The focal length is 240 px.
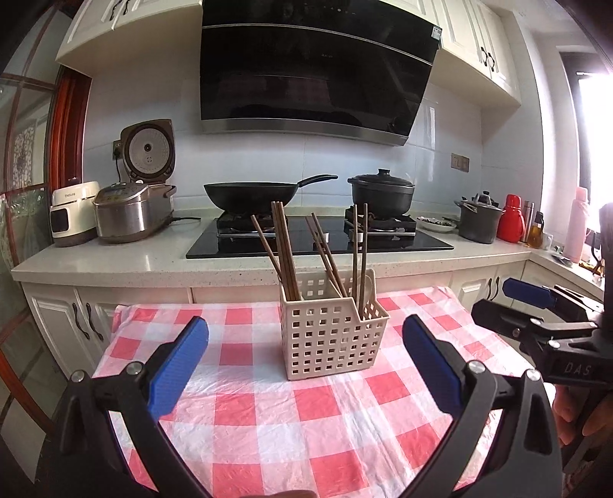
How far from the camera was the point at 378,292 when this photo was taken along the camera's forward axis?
23.22 inches

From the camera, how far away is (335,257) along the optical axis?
1.862 ft

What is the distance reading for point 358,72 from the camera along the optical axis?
69.8 cm

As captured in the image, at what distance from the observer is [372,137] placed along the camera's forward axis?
37.08 inches

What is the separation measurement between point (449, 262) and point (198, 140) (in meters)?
1.063

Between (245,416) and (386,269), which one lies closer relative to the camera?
(245,416)

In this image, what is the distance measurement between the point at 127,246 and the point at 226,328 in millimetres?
451

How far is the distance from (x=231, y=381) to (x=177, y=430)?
0.120 m

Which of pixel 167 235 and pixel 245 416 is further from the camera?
pixel 167 235

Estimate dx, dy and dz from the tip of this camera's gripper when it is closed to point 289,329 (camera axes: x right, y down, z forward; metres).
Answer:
(-0.020, 0.061, 0.152)

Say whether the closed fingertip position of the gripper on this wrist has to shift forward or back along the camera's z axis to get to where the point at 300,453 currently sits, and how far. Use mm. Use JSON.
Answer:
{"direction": "forward", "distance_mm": 73}

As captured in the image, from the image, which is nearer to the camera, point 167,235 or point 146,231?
point 146,231

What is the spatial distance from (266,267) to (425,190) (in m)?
1.094

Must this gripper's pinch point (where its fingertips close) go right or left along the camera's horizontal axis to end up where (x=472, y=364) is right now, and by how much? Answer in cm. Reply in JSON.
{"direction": "right", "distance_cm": 6.5}

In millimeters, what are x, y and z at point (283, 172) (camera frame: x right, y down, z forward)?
(-99, -351, 1008)

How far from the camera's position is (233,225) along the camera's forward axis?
0.672 meters

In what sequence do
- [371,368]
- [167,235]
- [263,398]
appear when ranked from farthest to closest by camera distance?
[167,235]
[371,368]
[263,398]

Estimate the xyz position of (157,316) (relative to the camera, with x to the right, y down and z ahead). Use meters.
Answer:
(-0.327, 0.142, 0.436)

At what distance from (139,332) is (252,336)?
243 mm

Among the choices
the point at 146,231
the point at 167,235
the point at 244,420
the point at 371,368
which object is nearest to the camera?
the point at 244,420

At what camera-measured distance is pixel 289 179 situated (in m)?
1.023

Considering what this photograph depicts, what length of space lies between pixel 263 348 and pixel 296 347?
118 mm

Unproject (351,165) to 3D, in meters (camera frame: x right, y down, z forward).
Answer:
(0.215, -0.409, 1.055)

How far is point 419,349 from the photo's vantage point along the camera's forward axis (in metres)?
0.095

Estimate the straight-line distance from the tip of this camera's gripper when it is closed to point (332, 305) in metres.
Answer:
0.158

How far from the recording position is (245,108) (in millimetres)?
766

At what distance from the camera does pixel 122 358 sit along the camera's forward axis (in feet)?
0.976
